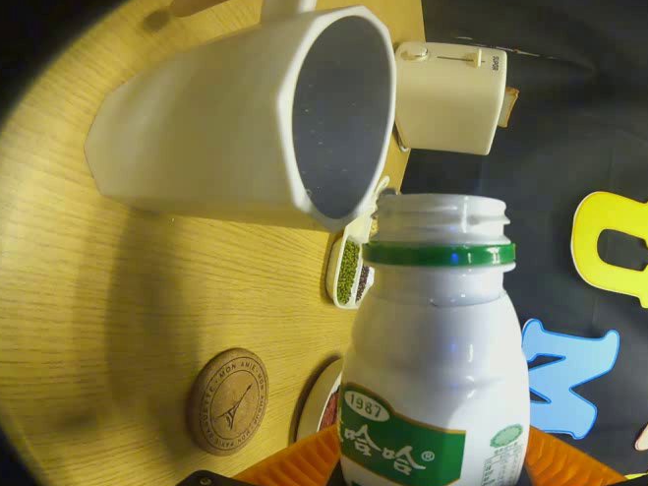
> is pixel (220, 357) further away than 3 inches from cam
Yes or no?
Yes.
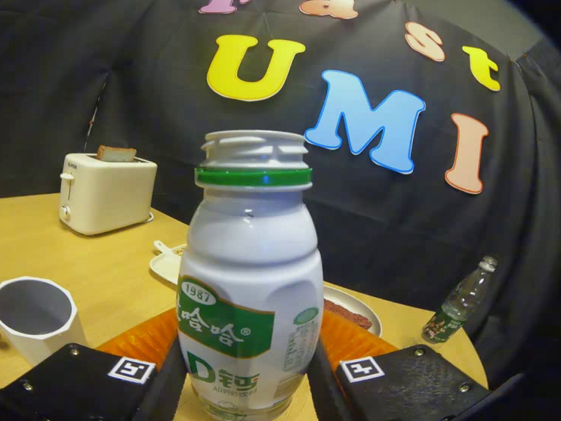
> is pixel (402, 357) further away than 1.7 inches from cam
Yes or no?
Yes.
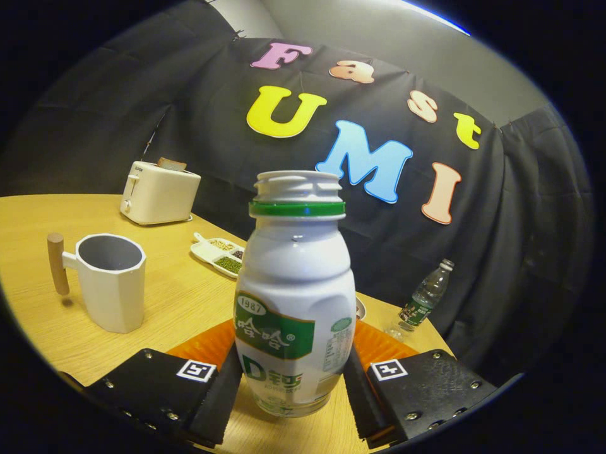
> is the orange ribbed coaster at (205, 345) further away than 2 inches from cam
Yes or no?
Yes.
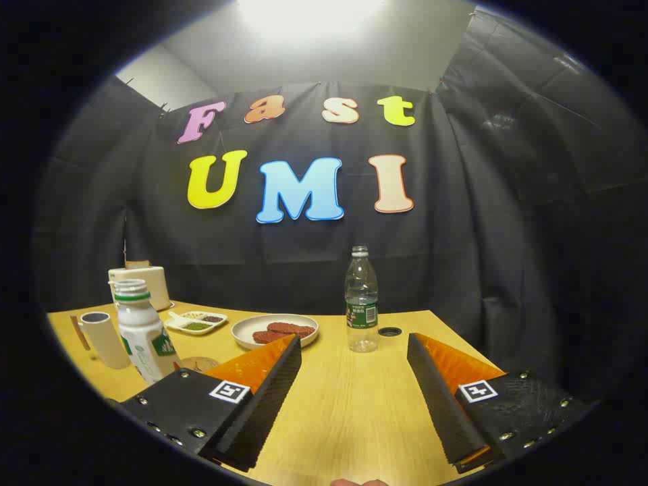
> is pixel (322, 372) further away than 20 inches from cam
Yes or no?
No.
